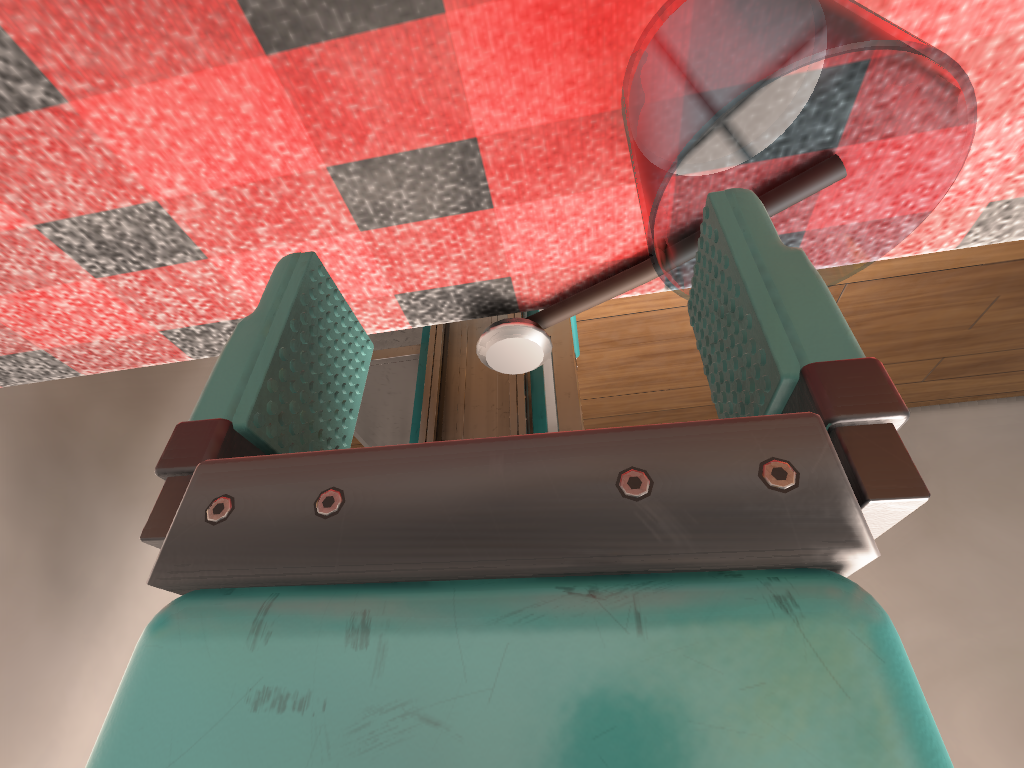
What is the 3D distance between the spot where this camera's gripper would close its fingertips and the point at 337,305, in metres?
0.048

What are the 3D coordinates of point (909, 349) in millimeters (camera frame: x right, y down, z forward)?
(1266, -110, 1514)

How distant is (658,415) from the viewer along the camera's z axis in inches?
71.38

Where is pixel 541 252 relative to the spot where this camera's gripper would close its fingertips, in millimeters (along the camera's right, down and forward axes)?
(17, -48, 144)

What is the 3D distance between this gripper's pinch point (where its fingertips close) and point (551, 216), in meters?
0.141

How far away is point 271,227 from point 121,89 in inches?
3.02

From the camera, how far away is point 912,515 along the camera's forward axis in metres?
1.595

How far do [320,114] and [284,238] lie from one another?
0.252ft

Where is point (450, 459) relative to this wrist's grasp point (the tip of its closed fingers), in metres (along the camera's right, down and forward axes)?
(-0.009, 0.039, -0.059)

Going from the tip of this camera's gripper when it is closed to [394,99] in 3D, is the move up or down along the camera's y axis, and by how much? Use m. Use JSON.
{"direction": "up", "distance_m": 0.094}

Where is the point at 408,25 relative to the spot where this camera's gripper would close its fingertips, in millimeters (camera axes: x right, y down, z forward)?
(-40, -110, 54)

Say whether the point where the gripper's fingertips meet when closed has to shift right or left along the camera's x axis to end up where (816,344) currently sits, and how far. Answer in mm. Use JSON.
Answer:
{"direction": "right", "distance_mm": 49}

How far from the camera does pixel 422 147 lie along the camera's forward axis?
222mm

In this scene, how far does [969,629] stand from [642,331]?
129.8 cm

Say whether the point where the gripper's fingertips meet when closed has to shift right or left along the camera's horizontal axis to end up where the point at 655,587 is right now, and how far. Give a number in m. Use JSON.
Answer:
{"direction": "right", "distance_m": 0.017}

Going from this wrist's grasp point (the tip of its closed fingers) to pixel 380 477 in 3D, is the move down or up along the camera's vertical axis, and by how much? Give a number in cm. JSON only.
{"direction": "down", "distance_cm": 4.1}

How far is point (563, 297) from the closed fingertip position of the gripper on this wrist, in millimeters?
179

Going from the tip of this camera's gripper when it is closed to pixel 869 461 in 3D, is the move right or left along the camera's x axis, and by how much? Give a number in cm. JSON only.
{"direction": "right", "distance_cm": 4.9}

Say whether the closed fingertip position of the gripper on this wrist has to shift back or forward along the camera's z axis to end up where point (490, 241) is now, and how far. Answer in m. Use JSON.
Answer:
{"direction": "forward", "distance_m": 0.137}

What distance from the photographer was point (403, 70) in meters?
0.195
